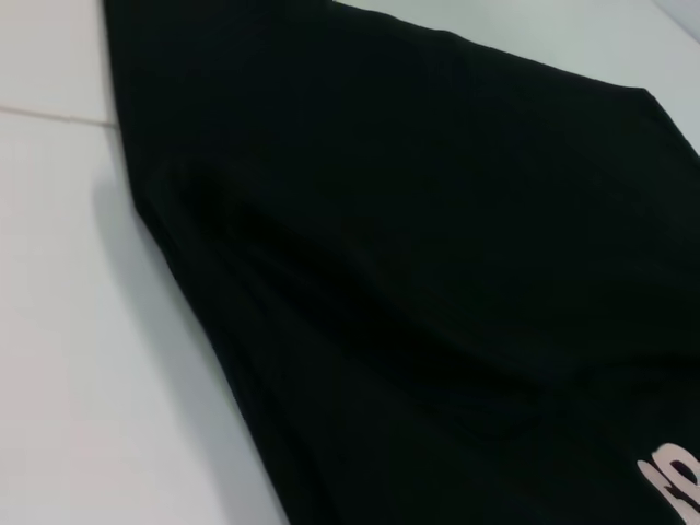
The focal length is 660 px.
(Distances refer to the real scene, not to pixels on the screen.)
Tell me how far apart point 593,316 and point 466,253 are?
7.7 cm

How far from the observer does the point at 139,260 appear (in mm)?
258

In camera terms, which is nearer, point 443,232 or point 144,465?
point 144,465

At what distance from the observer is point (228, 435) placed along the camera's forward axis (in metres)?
0.22

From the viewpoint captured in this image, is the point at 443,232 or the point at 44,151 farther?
the point at 443,232

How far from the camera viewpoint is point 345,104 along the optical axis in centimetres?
39.4

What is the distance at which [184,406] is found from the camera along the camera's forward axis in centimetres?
22.2

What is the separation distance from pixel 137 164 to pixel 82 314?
0.279 feet

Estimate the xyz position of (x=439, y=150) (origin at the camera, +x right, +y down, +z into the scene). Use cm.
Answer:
(5.9, -7.1, 40.7)

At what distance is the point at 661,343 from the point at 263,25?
29.7cm

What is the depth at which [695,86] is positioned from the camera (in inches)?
31.17

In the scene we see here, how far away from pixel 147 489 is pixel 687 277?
364 millimetres

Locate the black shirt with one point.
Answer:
(438,275)

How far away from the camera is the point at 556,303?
1.148ft

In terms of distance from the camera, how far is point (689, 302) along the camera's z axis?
40.5cm

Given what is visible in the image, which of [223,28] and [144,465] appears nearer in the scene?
[144,465]

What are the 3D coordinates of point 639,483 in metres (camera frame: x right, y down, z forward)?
(0.124, 0.091, 0.281)

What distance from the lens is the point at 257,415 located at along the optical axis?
8.90 inches
